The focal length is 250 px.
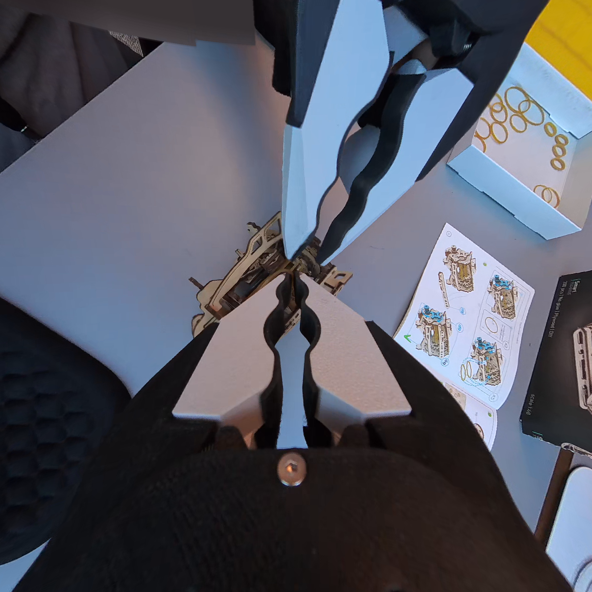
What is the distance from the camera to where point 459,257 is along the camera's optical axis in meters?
0.279

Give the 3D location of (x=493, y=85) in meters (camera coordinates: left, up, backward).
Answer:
(-0.084, 0.089, -0.106)

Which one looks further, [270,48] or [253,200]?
[270,48]

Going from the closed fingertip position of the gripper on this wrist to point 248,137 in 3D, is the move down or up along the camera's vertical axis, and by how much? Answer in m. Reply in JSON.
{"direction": "up", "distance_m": 0.139}

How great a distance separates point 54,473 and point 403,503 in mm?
220

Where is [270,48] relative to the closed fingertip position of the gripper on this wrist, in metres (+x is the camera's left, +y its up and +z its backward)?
(0.025, 0.244, -0.105)

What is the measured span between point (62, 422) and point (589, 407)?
0.424 m

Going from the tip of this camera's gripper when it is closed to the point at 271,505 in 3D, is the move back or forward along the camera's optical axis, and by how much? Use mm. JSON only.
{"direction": "back", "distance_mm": 108}

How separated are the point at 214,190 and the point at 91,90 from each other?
6.48 inches

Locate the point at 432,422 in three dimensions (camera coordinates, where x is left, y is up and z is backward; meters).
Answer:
(-0.034, -0.032, -0.062)

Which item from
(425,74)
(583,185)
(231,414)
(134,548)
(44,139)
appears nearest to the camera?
(134,548)

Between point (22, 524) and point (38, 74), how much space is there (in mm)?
332

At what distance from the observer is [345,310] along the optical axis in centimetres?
10.2

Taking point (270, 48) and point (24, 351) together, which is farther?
point (270, 48)

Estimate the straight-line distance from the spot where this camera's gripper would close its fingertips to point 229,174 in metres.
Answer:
0.139

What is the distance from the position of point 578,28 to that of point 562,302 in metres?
0.305

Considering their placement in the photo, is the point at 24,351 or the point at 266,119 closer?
the point at 24,351

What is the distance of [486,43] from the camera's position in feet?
0.314

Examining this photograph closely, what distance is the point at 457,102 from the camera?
0.106m

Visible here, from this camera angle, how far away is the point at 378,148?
4.76 inches

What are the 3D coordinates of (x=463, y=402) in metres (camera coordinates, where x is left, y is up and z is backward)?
(-0.169, -0.107, -0.251)

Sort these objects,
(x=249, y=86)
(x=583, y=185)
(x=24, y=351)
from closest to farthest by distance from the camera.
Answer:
(x=24, y=351) → (x=249, y=86) → (x=583, y=185)

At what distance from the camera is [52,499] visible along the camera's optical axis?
0.156 m

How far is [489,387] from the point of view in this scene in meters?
0.259

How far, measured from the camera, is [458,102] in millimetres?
106

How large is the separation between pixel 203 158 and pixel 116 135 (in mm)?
71

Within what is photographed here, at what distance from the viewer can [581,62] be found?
0.978 feet
